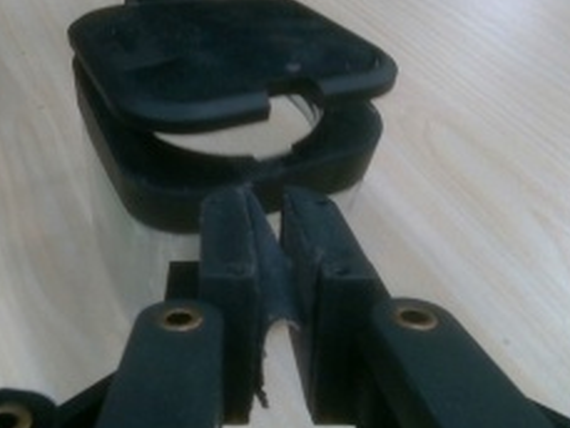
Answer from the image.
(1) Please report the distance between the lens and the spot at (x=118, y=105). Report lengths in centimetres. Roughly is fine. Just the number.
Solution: 12
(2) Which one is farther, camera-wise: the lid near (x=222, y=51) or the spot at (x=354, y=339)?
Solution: lid near (x=222, y=51)
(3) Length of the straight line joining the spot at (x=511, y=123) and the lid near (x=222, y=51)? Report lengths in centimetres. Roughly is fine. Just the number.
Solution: 22
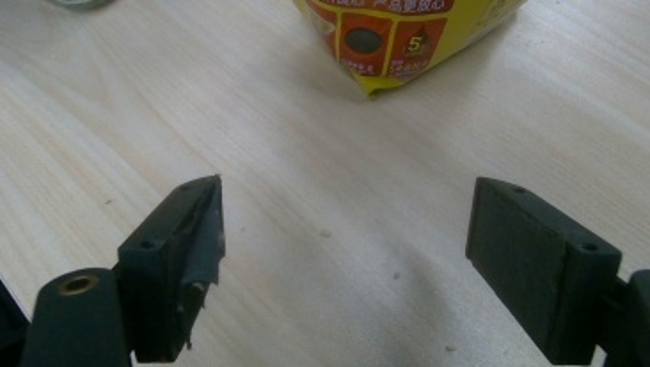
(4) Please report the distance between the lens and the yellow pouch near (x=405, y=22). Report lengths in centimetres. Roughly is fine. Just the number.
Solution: 12
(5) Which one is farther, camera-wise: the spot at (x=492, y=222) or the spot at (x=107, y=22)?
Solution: spot at (x=107, y=22)
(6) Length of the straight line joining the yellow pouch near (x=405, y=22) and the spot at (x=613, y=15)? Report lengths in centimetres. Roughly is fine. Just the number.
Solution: 13
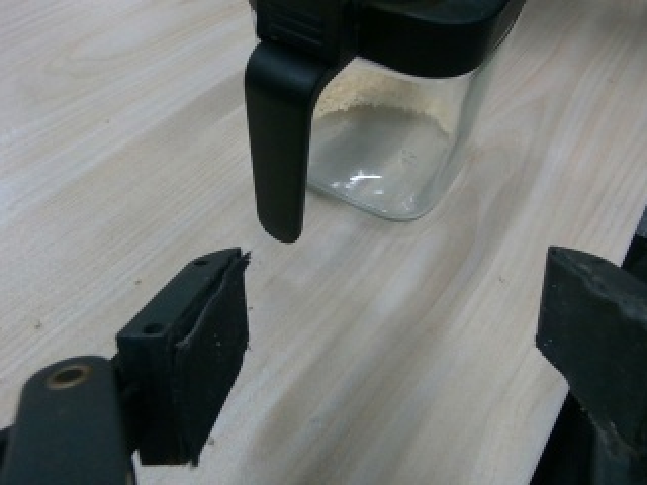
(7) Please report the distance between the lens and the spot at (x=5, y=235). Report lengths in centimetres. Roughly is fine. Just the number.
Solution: 17
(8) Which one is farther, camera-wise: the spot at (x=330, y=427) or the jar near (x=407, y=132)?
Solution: jar near (x=407, y=132)
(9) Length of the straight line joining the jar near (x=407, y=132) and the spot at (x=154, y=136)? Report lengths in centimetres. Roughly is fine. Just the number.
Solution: 11
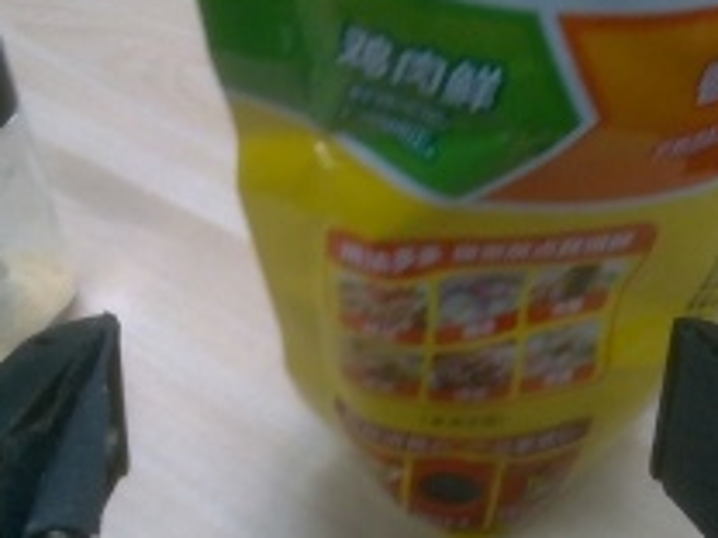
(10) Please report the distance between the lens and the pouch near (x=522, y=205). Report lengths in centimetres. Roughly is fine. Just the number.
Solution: 10
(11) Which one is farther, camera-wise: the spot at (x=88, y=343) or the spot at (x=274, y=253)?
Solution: spot at (x=274, y=253)
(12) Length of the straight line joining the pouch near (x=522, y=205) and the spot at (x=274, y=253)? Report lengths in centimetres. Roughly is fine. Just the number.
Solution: 4
